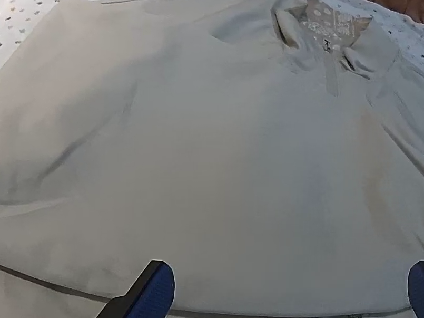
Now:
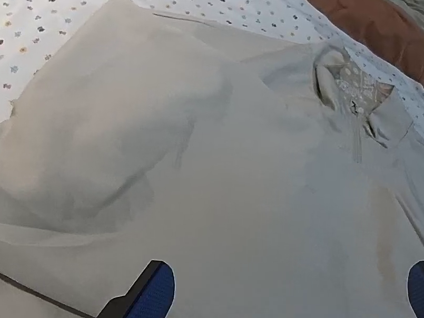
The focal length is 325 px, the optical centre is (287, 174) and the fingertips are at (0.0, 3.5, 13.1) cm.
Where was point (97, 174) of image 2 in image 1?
[42, 147]
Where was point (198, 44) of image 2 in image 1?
[144, 16]
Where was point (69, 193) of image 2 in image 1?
[16, 168]
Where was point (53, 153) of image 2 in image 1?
[3, 138]
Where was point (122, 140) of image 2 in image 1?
[69, 113]
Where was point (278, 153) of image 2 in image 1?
[231, 98]
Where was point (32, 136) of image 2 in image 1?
out of view
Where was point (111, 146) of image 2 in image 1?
[55, 121]
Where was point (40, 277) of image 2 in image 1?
out of view
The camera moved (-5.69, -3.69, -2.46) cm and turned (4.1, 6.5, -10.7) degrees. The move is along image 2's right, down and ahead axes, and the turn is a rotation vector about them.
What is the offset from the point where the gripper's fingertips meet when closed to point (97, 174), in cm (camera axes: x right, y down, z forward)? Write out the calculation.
Match in image 1: (42, 147)
Lens distortion: too large to triangulate
Estimated depth ≈ 17.4 cm
Right of the camera ≈ -11.6 cm
Down from the camera ≈ 0.0 cm
From the fingertips = (right, down, depth) - fingertips = (-11.6, 0.0, 17.4) - (0.0, 3.5, 13.1) = (-11.6, -3.5, 4.3) cm
Between the fingers? no
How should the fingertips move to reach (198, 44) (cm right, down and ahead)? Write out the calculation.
Match in image 1: (144, 16)
Lens distortion: too large to triangulate
Estimated depth ≈ 29.7 cm
Right of the camera ≈ -8.9 cm
Down from the camera ≈ -13.0 cm
From the fingertips = (right, down, depth) - fingertips = (-8.9, -13.0, 29.7) - (0.0, 3.5, 13.1) = (-8.9, -16.5, 16.6) cm
Between the fingers? no
